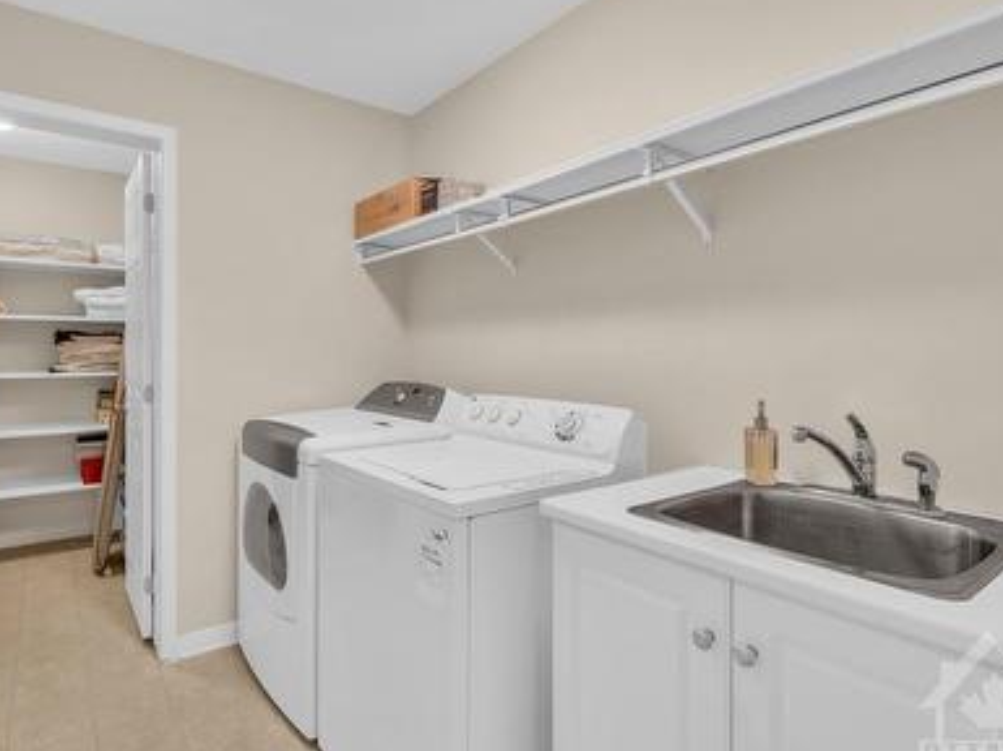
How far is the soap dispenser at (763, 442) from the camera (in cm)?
138.5
